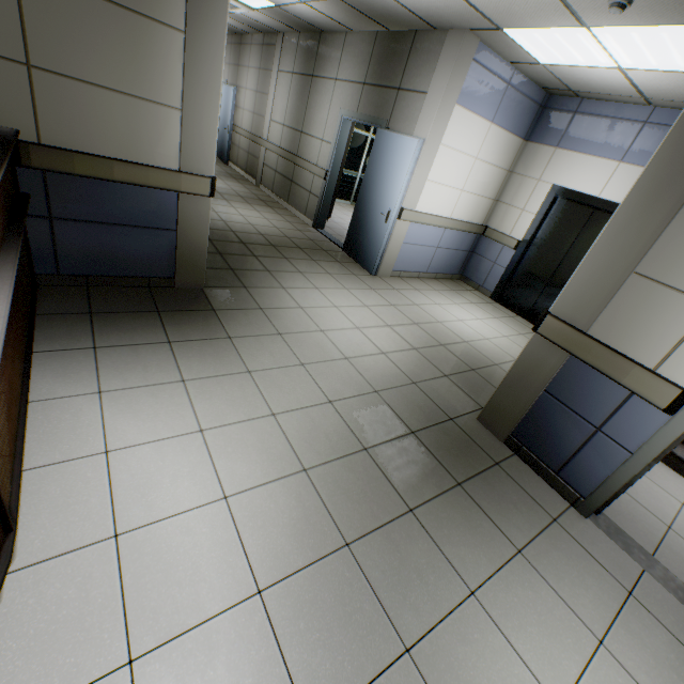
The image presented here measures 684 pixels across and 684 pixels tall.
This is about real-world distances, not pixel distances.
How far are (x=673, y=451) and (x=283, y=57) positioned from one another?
9.80m

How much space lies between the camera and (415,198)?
527 cm

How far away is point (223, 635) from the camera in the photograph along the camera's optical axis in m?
1.39

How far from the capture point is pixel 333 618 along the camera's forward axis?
1.55m

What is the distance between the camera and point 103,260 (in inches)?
123

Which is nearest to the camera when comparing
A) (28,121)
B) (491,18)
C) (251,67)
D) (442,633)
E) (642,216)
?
(442,633)

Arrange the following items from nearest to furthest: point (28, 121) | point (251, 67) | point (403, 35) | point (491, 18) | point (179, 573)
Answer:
point (179, 573)
point (28, 121)
point (491, 18)
point (403, 35)
point (251, 67)

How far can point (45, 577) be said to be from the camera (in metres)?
1.38

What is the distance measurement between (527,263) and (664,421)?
466cm

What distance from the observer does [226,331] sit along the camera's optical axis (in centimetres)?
318

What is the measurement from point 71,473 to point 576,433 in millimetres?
3208

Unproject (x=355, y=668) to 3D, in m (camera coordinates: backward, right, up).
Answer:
(-1.42, 0.06, -1.36)

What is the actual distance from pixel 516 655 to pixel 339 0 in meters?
6.88

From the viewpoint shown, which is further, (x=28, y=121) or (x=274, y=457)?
(x=28, y=121)

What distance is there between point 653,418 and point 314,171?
266 inches

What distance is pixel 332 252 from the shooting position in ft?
20.4

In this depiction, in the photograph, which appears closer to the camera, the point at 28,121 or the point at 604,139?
the point at 28,121

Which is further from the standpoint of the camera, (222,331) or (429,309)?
(429,309)

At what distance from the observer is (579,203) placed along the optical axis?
5.41 m

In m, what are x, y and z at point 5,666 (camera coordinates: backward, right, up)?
(-1.16, -1.14, -1.10)

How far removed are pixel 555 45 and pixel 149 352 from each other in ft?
17.3

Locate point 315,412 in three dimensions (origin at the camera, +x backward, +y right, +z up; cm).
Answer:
(-263, -20, -54)

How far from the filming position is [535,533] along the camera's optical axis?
7.42ft
